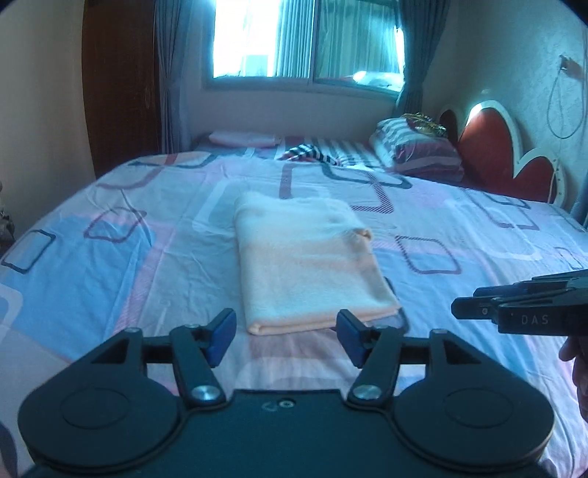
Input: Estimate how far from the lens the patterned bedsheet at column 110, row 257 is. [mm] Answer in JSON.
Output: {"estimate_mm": 364}
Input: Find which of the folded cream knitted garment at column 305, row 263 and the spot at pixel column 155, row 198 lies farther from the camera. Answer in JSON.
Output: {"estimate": "spot at pixel column 155, row 198"}
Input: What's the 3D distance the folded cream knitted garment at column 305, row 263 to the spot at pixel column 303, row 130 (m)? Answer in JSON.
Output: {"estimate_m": 2.062}
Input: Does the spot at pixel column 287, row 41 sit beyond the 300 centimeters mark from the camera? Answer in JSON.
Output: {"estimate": false}
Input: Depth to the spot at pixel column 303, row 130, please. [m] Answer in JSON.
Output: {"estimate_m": 2.152}
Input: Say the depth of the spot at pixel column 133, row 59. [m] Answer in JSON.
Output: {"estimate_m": 1.638}
